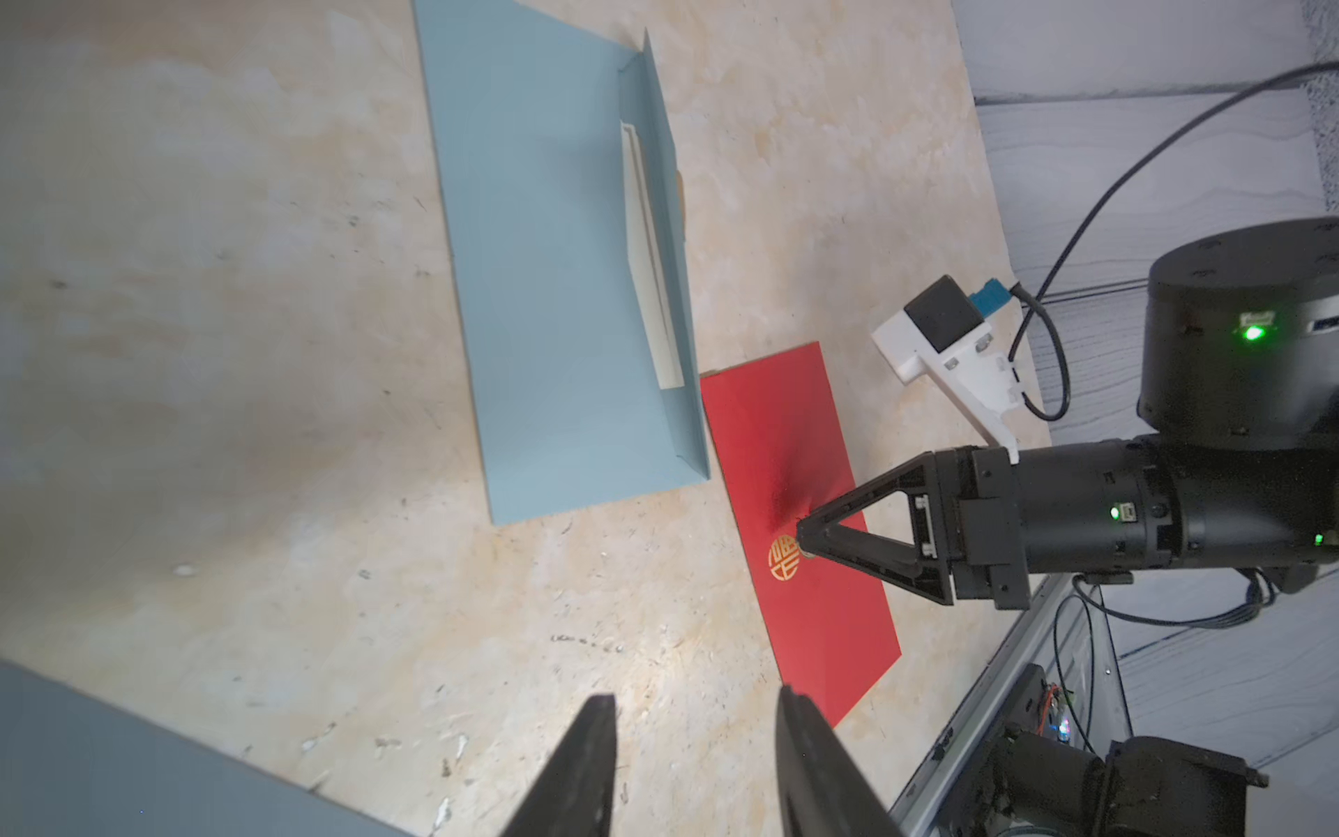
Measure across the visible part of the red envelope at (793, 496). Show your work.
Real size ≈ 21.9 cm
Edges: (757, 360), (850, 709)
Size in the image = sqrt((850 - 757)^2 + (709 - 360)^2) = 361 px
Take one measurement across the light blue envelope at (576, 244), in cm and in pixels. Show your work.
Real size ≈ 11.5 cm
Edges: (453, 263), (682, 228)
Size in the image = sqrt((682 - 453)^2 + (263 - 228)^2) = 232 px
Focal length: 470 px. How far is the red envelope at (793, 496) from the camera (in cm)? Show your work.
Distance from the camera = focal length * real size / size in the image = 470 * 21.9 / 361 = 28.5 cm
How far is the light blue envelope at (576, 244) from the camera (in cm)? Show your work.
Distance from the camera = focal length * real size / size in the image = 470 * 11.5 / 232 = 23.3 cm
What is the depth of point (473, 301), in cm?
19.3
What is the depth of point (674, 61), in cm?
26.5
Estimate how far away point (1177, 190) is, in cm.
45.1
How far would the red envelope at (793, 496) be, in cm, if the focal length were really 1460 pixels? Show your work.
Distance from the camera = focal length * real size / size in the image = 1460 * 21.9 / 361 = 88.6 cm
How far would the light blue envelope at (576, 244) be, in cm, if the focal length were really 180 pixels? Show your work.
Distance from the camera = focal length * real size / size in the image = 180 * 11.5 / 232 = 8.9 cm
